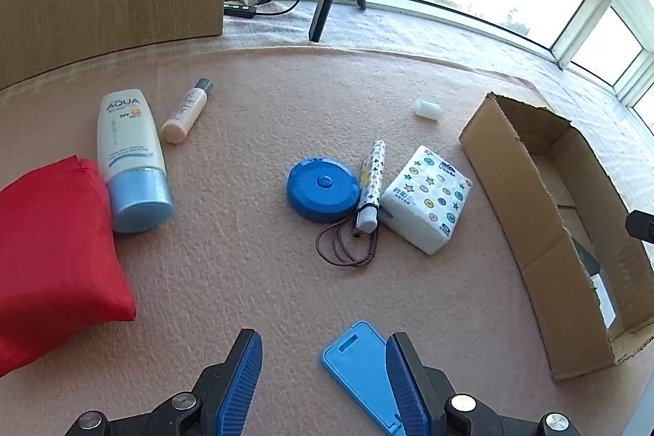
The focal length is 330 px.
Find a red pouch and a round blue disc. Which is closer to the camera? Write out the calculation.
Red pouch: at (52, 281), depth ≈ 11.8 cm
Round blue disc: at (323, 188), depth ≈ 22.1 cm
Depths: 11.8 < 22.1
Closer to the camera: red pouch
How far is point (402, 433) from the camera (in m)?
0.167
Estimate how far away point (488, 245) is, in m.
0.253
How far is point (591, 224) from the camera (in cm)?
29.7
